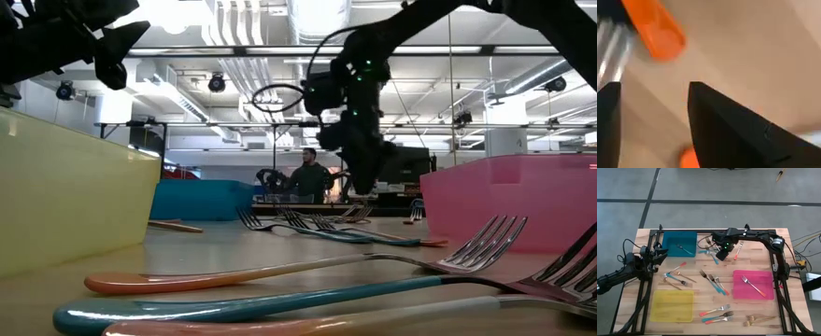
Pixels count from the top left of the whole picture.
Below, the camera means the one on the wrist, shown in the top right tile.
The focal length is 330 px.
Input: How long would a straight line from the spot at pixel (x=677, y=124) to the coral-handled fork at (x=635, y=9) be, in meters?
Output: It's about 0.065 meters.
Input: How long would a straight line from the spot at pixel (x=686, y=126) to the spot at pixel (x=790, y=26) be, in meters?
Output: It's about 0.071 meters.
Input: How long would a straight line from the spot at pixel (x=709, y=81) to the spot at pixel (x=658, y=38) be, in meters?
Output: It's about 0.035 meters.
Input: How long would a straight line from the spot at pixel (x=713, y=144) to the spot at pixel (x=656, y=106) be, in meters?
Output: It's about 0.081 meters.
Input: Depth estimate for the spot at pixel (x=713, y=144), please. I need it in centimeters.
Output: Looks like 9.0 centimeters.
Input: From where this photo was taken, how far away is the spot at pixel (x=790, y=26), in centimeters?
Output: That's 16.4 centimeters.
